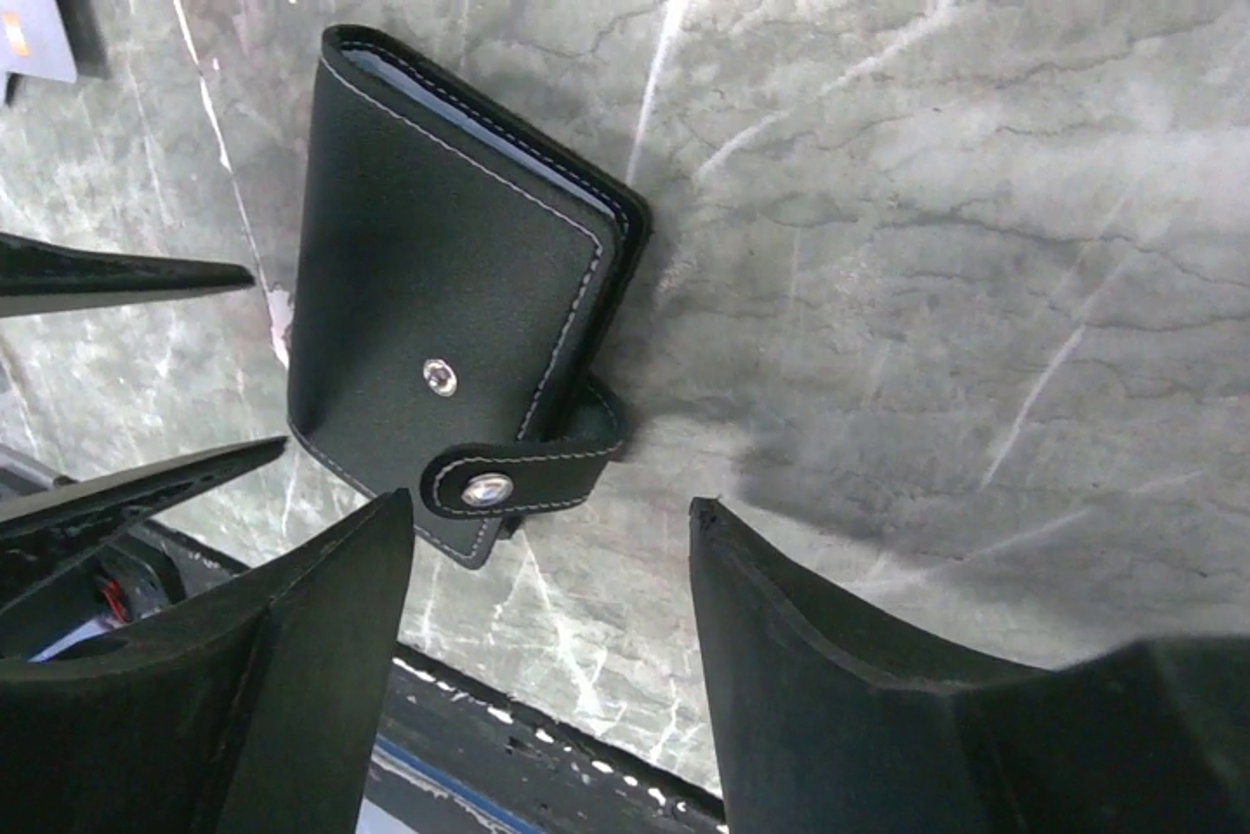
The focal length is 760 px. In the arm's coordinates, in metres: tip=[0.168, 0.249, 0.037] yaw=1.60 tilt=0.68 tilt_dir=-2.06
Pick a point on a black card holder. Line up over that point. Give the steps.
Black card holder: at (473, 235)
Where the gripper would land: (559, 497)
Offset right in the picture ≈ -0.022 m
Offset up in the picture ≈ 0.049 m
Picture right, in the arm's axes = (cos(yaw), sin(yaw)) = (cos(1.60), sin(1.60)) = (-0.029, 1.000)
Picture up, in the arm's axes = (-sin(yaw), cos(yaw)) = (-1.000, -0.029)
Move = offset right × picture right + offset up × picture up = -0.022 × (-0.029, 1.000) + 0.049 × (-1.000, -0.029) = (-0.048, -0.023) m
New position = tip + move = (0.168, 0.249) + (-0.048, -0.023) = (0.120, 0.226) m
Length of the move = √((-0.048)² + (-0.023)²) = 0.053 m
Lined up before the move (within 0.02 m)? 0.053 ≥ 0.02, so no
